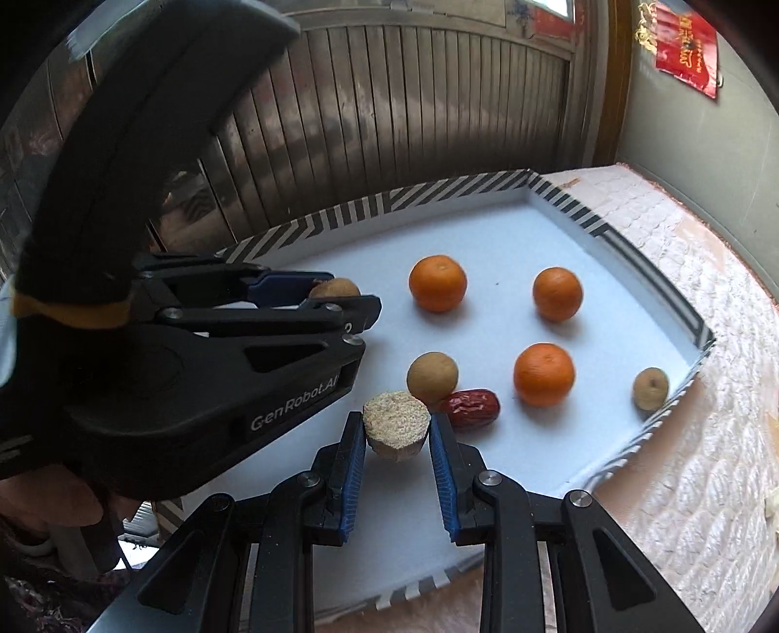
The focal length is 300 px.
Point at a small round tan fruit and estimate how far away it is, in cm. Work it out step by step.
Position in the image: (432, 375)
Endpoints: (412, 363), (453, 391)
Apparent size = √((453 - 412)² + (391 - 363)²) = 50 px
Physical size ≈ 2.3 cm
Depth = focal length × physical size / apparent size = 300 × 2.3 / 50 = 13.8 cm
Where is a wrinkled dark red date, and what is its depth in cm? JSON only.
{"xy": [471, 407], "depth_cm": 12.7}
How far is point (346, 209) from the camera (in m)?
0.20
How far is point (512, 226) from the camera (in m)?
0.23
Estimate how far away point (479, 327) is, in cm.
16.9
